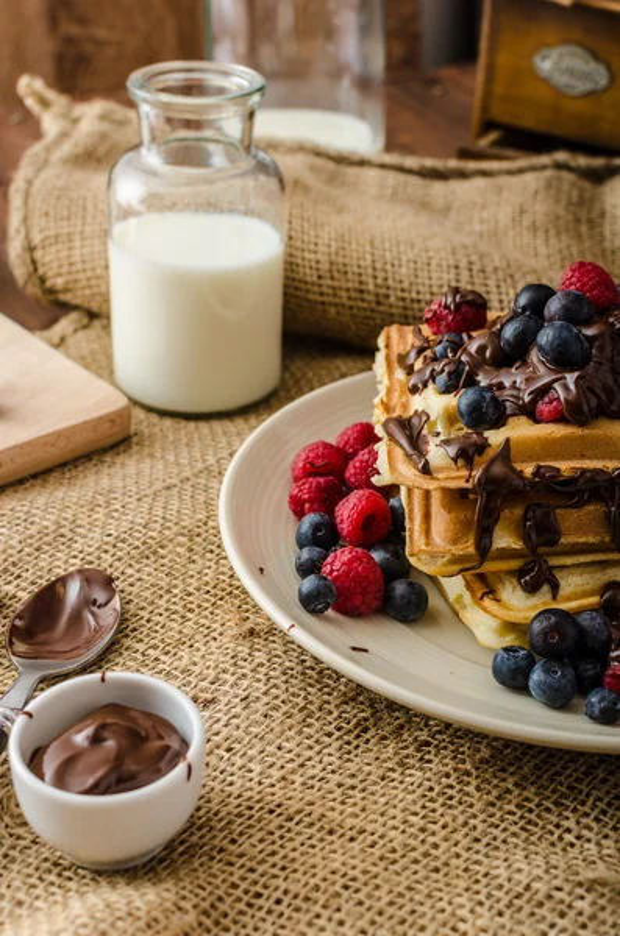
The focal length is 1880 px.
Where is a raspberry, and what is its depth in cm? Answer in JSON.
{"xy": [355, 581], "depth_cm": 63.7}
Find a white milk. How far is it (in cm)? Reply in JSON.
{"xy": [195, 309], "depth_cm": 77.2}
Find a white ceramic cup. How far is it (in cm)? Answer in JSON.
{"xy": [117, 811], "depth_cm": 53.8}
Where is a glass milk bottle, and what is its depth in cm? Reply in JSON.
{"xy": [195, 244], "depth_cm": 77.5}
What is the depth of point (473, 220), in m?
0.88
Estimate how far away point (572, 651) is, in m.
0.61
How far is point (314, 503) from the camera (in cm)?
68.6
